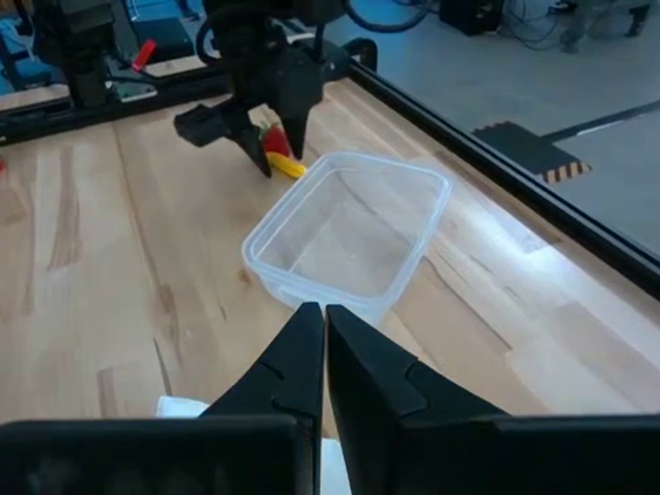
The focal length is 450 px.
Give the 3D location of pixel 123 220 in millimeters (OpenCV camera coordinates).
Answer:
(-208, -27, 432)

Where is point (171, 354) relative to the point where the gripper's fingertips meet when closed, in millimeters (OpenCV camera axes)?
(-117, 60, 209)

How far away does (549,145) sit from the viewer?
2152 mm

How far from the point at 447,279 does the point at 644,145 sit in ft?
7.663

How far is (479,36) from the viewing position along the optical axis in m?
3.314

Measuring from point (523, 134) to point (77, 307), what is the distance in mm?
2270

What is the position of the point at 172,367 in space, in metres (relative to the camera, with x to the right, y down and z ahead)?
(-0.112, 0.086, 0.310)

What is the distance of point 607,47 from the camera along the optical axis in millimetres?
3085

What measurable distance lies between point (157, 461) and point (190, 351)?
12.06 inches

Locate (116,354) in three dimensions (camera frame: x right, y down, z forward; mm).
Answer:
(-158, 79, 318)

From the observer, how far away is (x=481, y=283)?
1.219 feet

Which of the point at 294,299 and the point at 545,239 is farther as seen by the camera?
the point at 545,239

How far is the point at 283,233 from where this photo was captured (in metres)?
0.367

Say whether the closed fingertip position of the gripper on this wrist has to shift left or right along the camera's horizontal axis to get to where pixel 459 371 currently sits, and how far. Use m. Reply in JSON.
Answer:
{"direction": "right", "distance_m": 0.087}

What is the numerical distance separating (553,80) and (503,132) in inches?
31.50

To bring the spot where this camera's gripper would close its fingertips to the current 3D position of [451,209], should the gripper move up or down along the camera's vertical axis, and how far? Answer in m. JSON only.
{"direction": "up", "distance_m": 0.054}

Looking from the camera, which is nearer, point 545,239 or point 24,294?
point 24,294

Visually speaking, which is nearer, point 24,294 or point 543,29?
point 24,294

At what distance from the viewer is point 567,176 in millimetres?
1992

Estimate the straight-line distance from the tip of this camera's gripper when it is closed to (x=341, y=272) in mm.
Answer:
270

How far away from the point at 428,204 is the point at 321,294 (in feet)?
0.588

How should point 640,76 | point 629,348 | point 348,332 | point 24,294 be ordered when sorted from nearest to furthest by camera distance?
point 348,332, point 629,348, point 24,294, point 640,76

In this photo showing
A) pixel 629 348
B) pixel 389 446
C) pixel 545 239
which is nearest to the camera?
pixel 389 446

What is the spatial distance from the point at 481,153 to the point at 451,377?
27.1 cm

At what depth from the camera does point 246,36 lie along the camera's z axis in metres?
0.383

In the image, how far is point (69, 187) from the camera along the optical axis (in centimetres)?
47.6

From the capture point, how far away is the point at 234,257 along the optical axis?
0.394 m
